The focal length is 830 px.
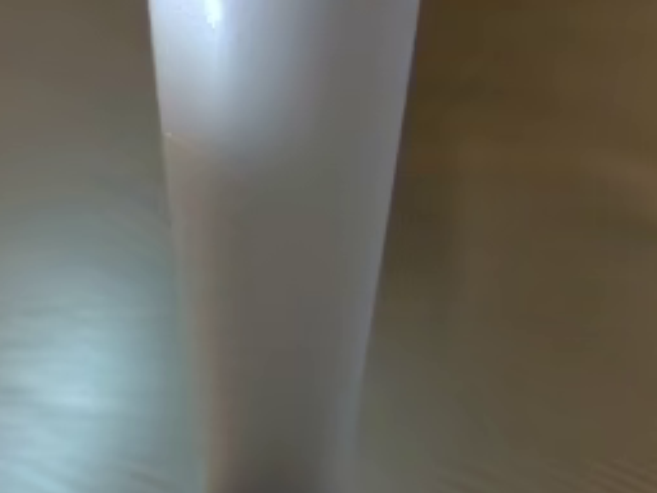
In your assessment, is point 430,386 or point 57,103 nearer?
point 57,103

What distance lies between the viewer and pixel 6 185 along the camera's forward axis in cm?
21.3

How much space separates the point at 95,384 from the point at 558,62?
0.493 feet

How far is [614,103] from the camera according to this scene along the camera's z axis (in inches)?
8.83

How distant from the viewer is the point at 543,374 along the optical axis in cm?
23.7

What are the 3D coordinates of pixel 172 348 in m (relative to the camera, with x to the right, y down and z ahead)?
(-0.043, 0.028, 0.225)

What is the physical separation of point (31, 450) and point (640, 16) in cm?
20.1

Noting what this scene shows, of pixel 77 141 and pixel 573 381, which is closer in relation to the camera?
pixel 77 141

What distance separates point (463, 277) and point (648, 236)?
5.1 cm

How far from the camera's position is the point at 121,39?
0.686ft

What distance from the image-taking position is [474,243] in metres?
0.228

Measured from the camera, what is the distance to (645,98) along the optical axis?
22.5cm

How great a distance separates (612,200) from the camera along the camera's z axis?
229mm

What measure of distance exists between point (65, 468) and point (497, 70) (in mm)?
161

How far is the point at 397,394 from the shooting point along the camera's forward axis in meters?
0.234

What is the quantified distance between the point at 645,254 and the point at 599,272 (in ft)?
0.043

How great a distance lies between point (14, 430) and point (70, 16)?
0.374 feet

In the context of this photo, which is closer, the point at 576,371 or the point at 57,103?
the point at 57,103

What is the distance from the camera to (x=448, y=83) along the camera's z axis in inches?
8.63

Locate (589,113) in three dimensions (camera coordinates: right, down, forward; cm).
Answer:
(6.7, -3.5, 22.4)

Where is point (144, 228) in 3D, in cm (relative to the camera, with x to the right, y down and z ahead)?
(-4.9, -0.5, 21.9)
